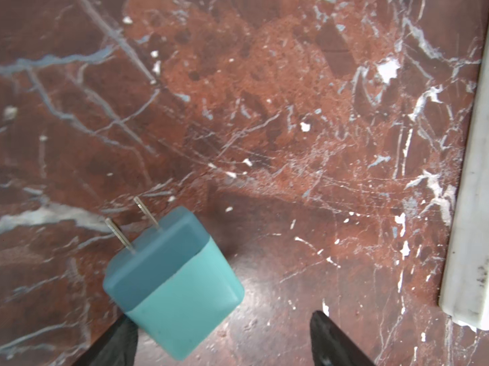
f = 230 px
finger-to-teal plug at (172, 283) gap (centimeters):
2.9
